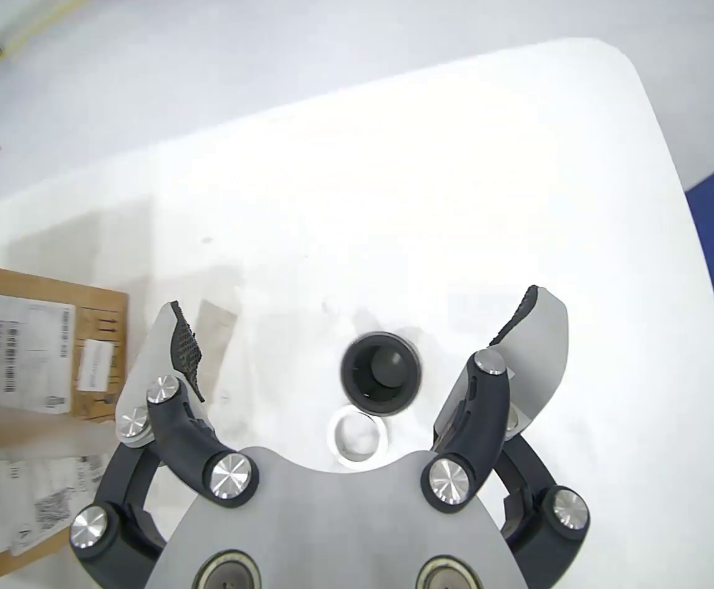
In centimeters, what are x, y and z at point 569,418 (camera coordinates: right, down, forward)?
(15.2, 9.1, 21.8)

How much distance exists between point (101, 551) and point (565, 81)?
39.5 centimetres

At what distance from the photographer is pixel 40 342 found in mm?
241

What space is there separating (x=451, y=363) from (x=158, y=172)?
0.403 m

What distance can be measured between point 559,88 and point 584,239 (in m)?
0.145

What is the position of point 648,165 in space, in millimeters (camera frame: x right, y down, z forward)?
(239, -105, 226)

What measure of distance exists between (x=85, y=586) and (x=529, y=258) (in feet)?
1.790

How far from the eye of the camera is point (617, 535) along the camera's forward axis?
0.199 meters

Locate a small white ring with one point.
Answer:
(360, 439)

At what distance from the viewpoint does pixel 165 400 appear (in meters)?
0.075

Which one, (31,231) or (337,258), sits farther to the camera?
(31,231)

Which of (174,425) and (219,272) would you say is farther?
(219,272)

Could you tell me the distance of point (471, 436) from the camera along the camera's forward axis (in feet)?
0.218

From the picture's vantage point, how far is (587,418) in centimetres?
21.5

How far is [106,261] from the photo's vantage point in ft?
1.162

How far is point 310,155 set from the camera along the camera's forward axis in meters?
0.307

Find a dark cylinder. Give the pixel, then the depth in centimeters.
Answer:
[380, 379], 20.2 centimeters

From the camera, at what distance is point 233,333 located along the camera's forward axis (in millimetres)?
296

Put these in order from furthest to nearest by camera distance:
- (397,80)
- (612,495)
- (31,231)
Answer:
(31,231), (397,80), (612,495)
